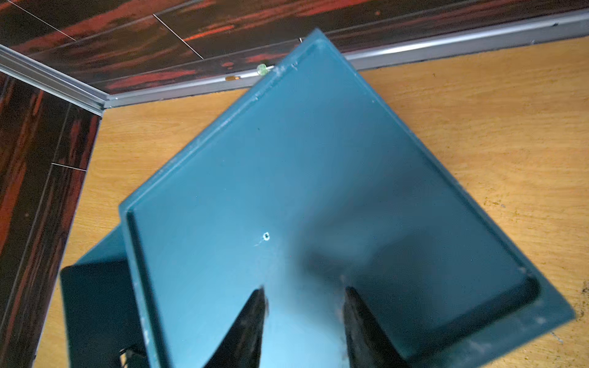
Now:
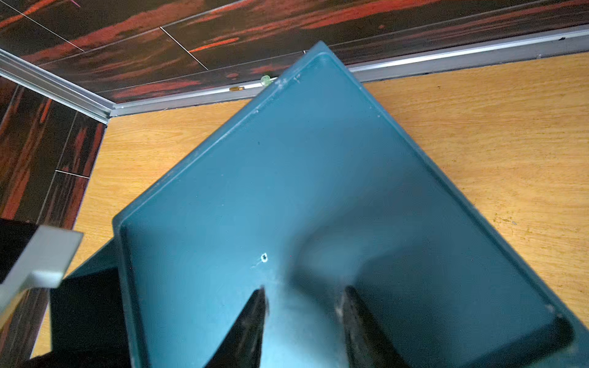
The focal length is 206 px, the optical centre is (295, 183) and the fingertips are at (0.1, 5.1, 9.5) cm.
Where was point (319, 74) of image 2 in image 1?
[316, 62]
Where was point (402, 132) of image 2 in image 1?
[398, 119]
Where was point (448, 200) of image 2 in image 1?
[442, 185]
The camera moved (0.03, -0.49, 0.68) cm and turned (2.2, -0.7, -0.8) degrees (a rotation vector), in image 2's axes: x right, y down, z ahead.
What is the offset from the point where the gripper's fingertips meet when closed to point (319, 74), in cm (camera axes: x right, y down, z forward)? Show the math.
Same point in image 1: (316, 62)
Lens distortion: small
With the camera's turn undone = (316, 62) rotated by (-2.2, 0.7, 0.8) degrees = (320, 73)
Shift in x = 320 - 319 = 1 px, too small to triangulate
Depth ≈ 13.1 cm
Right of the camera ≈ 1.5 cm
Down from the camera ≈ -6.4 cm
Offset = (right, down, depth) - fingertips = (1.5, -6.4, 13.1) - (0.1, 5.1, 9.5) = (1.4, -11.5, 3.6) cm
Would the fingertips close on that exact spot? no
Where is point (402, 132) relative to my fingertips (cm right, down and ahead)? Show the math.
Same point in image 1: (398, 119)
Lens distortion: small
With the camera's turn undone = (398, 119) rotated by (-2.2, 0.7, 0.8) degrees = (401, 129)
Shift in y = 129 - 132 = -3 px, too small to triangulate
Depth ≈ 10.4 cm
Right of the camera ≈ 5.4 cm
Down from the camera ≈ -2.4 cm
Offset = (right, down, depth) - fingertips = (5.4, -2.4, 10.4) - (0.1, 5.1, 9.5) = (5.3, -7.5, 0.9) cm
Would the fingertips close on that exact spot? no
